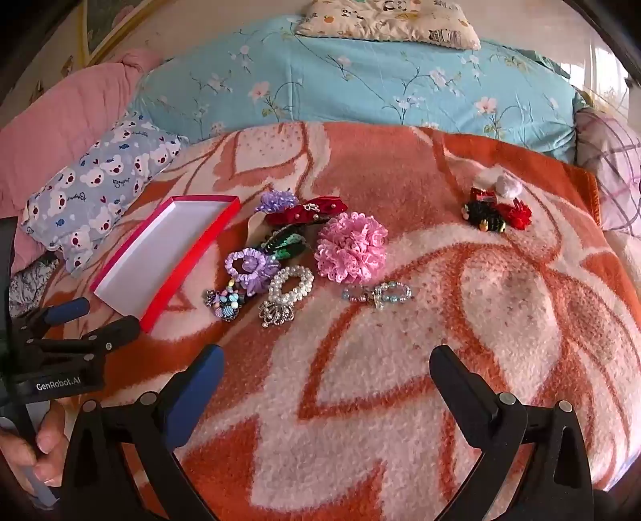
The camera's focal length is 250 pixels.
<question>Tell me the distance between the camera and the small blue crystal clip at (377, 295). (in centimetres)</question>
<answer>Approximately 25.3 cm</answer>
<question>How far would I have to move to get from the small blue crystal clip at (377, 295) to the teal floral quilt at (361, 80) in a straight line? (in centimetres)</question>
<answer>Approximately 52.4 cm</answer>
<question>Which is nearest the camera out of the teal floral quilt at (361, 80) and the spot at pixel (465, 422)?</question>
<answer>The spot at pixel (465, 422)</answer>
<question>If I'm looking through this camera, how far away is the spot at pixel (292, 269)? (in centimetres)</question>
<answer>Approximately 30.6 cm</answer>
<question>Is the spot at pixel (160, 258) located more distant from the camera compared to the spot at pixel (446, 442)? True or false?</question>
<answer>True</answer>
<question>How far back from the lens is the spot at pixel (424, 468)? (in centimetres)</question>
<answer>Approximately 13.1 cm</answer>
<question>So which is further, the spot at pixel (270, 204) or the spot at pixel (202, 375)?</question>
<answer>The spot at pixel (270, 204)</answer>
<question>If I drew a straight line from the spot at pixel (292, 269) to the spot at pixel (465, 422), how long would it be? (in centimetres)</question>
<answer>Approximately 26.3 cm</answer>
